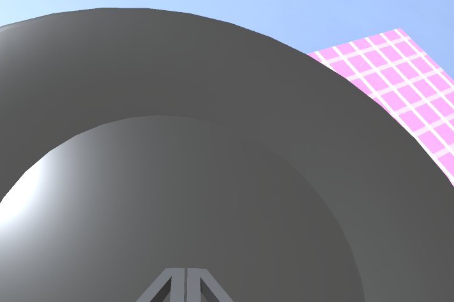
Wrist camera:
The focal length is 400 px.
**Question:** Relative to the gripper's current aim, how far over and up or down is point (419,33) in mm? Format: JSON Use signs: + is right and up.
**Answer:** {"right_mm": 164, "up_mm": 37}

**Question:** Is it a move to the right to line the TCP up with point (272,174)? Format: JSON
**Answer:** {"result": true}

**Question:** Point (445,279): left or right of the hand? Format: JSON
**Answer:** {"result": "right"}

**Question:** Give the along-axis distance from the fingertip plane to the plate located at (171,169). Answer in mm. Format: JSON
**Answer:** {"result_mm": 67}

